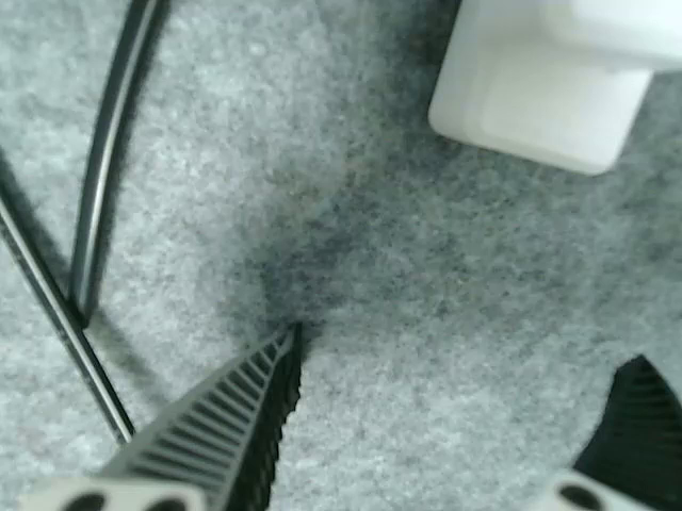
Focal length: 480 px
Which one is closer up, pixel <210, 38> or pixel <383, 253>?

Pixel <210, 38>.

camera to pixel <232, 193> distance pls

10.3 cm.

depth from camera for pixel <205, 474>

8.0 cm.

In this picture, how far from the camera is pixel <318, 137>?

9.8 cm.

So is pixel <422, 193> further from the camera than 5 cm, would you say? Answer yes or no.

Yes.

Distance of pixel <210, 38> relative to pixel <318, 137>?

2.7 cm.

